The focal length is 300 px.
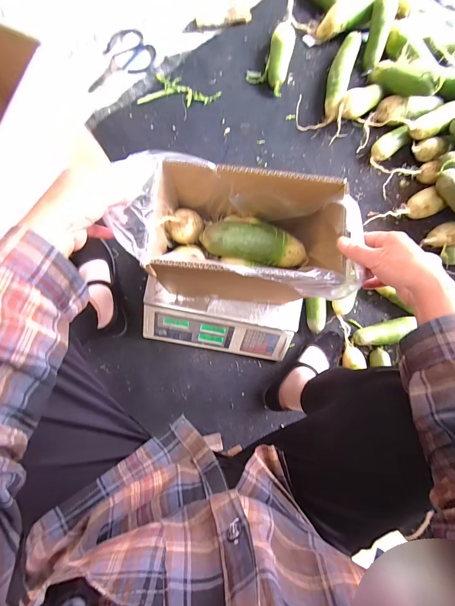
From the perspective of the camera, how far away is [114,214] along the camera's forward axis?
35.7 cm

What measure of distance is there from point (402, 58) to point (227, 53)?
45.2 cm

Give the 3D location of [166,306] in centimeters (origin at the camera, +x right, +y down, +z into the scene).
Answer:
(-13.0, 0.8, 63.1)

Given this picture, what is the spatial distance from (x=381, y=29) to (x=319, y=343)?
834 millimetres

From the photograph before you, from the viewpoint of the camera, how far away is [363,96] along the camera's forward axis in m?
0.758

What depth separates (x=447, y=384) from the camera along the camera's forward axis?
274 millimetres

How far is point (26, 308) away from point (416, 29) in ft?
3.669

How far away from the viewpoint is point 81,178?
0.325m

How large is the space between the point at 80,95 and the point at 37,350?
2.606 ft

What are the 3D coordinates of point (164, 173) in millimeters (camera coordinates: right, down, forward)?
(-84, -172, 393)

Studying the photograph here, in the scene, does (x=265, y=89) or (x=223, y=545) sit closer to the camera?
(x=223, y=545)

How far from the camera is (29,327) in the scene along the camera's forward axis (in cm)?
25.1

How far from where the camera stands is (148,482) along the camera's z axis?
1.143 ft

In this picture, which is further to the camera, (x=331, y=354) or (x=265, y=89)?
(x=265, y=89)

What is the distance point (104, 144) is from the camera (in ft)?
2.468

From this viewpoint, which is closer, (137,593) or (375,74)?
(137,593)

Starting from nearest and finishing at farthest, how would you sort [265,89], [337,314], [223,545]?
[223,545], [337,314], [265,89]

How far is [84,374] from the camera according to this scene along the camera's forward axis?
361mm

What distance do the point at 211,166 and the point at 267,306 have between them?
0.330 meters

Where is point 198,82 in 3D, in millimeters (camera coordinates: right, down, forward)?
(-78, -588, 788)

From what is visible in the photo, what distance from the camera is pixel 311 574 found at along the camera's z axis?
0.230 meters

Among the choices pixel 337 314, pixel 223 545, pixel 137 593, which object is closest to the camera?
pixel 137 593

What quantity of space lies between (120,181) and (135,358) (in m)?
0.454
